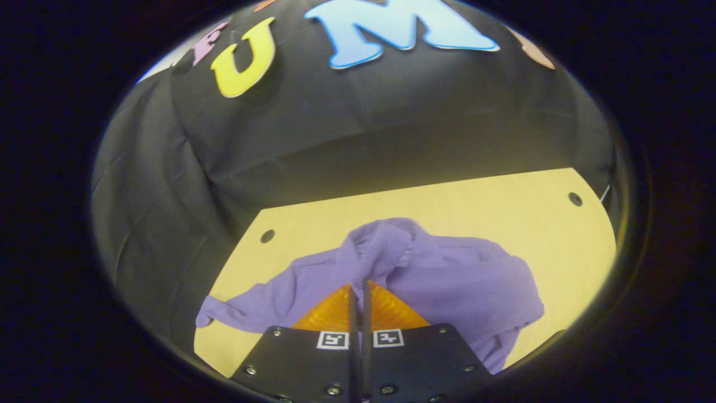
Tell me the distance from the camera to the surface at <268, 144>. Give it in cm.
44.4 cm
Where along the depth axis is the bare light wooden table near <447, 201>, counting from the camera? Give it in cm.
36.1 cm
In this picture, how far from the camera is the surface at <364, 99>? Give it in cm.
33.4 cm
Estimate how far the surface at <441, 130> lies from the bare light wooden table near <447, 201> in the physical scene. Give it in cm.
19.2 cm
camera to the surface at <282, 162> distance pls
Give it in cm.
49.3 cm
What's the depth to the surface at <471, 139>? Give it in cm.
35.5 cm
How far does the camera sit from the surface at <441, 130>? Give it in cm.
36.0 cm
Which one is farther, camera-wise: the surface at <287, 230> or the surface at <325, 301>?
the surface at <287, 230>
